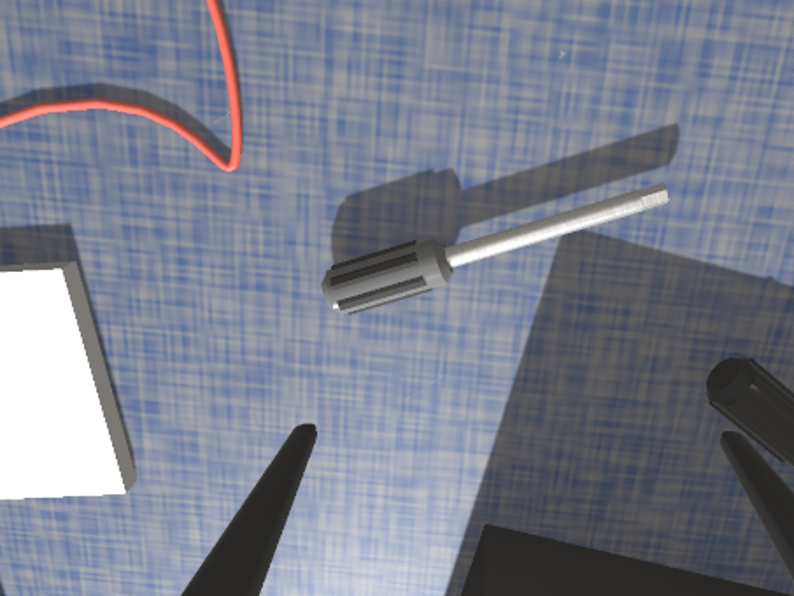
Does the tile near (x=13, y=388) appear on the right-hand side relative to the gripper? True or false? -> False.
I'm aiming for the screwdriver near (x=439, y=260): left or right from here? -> Left.
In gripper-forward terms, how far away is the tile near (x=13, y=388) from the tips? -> ~13.0 centimeters.
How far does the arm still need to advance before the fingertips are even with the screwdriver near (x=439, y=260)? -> ~12.1 centimeters.
